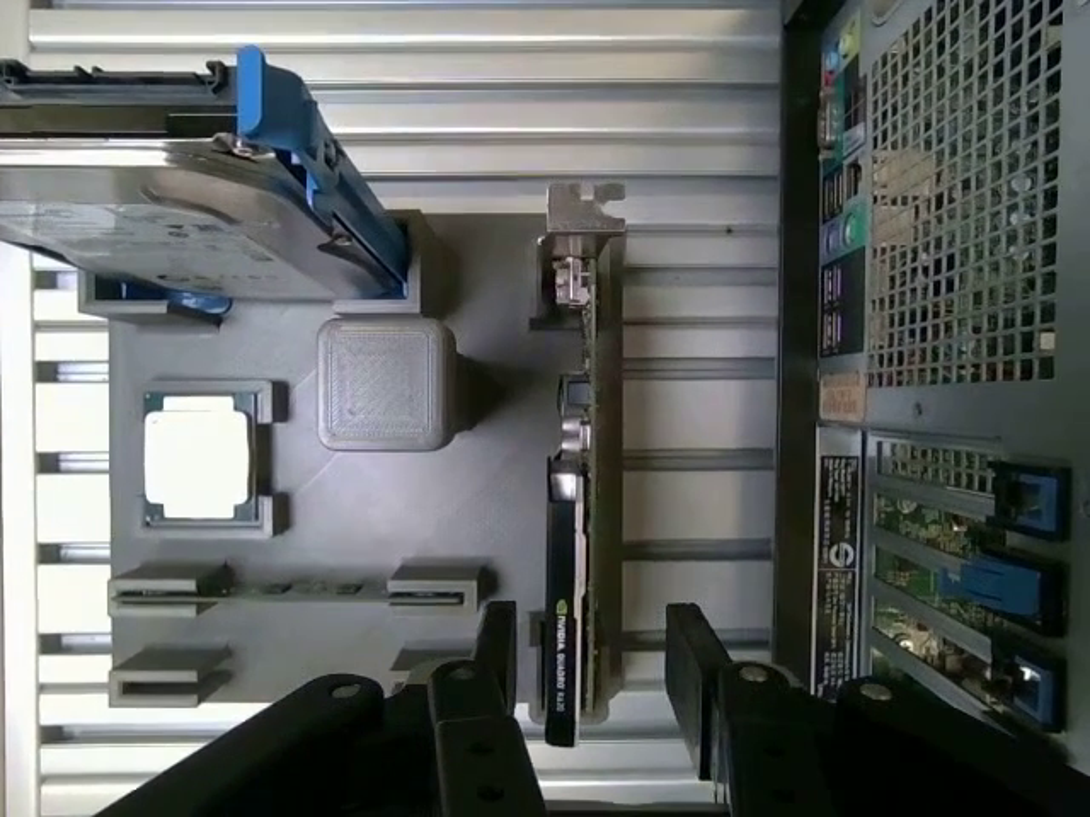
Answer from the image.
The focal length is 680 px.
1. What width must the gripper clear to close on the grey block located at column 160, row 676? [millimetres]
24 mm.
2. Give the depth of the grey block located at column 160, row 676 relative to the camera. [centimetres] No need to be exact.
26 cm.
